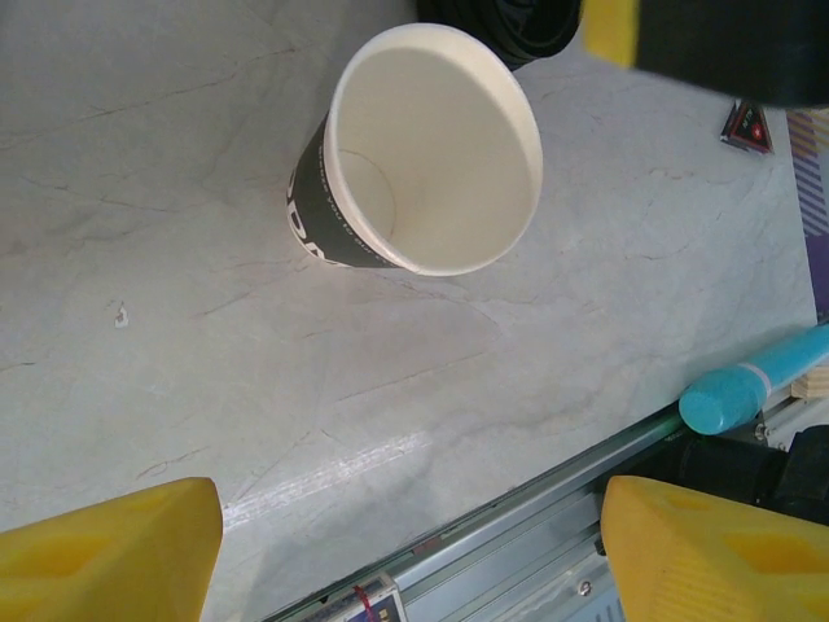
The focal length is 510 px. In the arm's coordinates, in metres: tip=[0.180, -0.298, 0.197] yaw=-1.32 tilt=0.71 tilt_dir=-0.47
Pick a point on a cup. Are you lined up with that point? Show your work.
Cup: pixel (372, 178)
Going straight down, the gripper lands at: (228, 405)
Error right in the picture ≈ 0.073 m
Error up in the picture ≈ 0.121 m
Picture right, in the arm's axes = (cos(yaw), sin(yaw)) = (cos(-1.32), sin(-1.32)) = (0.248, -0.969)
Picture up, in the arm's axes = (-sin(yaw), cos(yaw)) = (0.969, 0.248)
Move = error right × picture right + error up × picture up = 0.073 × (0.248, -0.969) + 0.121 × (0.969, 0.248) = (0.135, -0.041) m
New position = tip + move = (0.180, -0.298) + (0.135, -0.041) = (0.315, -0.339) m
Distance to move = √(0.135² + (-0.041)²) = 0.141 m
Lined up (within 0.02 m)? 0.141 ≥ 0.02, so no
